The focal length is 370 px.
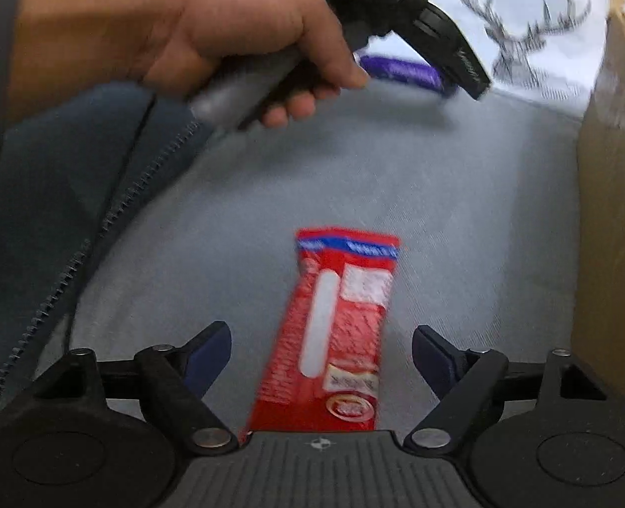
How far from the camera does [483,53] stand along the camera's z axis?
36.2 centimetres

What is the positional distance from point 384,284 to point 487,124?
19.1 cm

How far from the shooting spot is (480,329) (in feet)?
0.61

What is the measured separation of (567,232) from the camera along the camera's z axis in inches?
8.25

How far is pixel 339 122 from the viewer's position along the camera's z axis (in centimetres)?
31.7

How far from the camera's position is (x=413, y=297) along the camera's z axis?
0.20 m

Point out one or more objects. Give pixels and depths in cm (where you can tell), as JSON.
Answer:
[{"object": "red snack packet", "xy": [336, 337]}, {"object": "grey cloth", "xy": [376, 187], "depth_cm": 26.0}]

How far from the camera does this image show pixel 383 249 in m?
0.21

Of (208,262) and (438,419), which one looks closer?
(438,419)

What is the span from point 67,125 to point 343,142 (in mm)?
213

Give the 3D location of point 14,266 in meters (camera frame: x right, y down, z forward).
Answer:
(-0.179, 0.009, 0.171)

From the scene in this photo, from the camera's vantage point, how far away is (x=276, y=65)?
0.18m

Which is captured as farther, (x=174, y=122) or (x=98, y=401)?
(x=174, y=122)

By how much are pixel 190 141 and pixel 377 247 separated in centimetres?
19.0

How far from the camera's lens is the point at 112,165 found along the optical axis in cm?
23.1

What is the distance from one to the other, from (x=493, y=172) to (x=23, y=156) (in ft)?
1.05

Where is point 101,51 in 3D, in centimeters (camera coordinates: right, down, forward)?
(-8.5, -8.0, 11.4)
